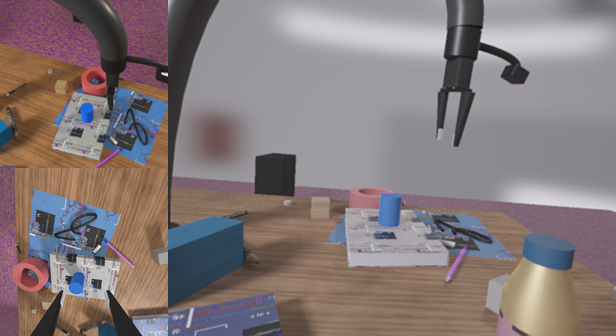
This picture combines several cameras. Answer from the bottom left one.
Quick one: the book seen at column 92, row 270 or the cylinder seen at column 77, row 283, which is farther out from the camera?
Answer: the book
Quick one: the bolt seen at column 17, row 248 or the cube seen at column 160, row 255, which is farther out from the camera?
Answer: the bolt
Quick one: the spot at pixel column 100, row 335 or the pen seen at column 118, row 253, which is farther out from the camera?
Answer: the spot at pixel column 100, row 335
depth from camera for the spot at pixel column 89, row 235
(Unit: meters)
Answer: ~0.310 m
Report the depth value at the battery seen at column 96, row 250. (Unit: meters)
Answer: ~0.313 m
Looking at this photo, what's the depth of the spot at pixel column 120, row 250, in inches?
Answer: ~12.4 in
